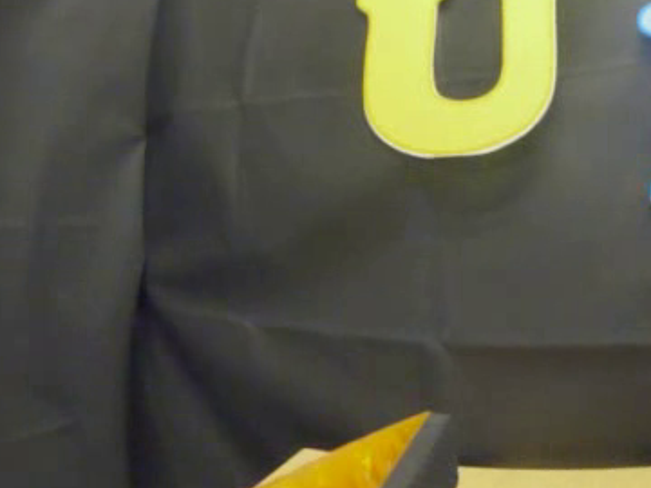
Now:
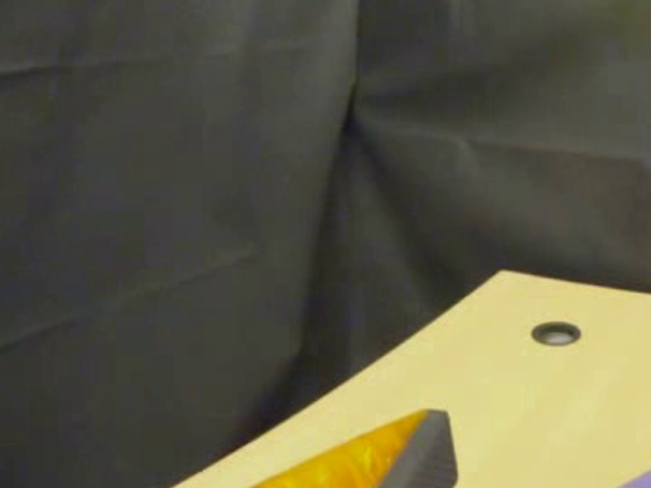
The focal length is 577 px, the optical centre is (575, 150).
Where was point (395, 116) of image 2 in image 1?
[186, 297]
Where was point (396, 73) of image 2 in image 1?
[182, 253]
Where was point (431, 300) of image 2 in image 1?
[249, 469]
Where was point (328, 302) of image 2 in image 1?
[149, 471]
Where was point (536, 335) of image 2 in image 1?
out of view
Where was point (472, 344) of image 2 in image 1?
out of view
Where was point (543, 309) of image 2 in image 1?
out of view
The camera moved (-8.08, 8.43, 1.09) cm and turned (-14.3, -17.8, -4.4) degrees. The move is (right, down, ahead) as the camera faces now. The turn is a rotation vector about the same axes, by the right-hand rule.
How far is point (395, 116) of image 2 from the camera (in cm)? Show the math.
In image 1: (186, 297)
Lens distortion: too large to triangulate
Depth ~ 104.9 cm
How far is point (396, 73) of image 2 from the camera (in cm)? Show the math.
In image 1: (182, 253)
Lens distortion: too large to triangulate
Depth ~ 103.9 cm
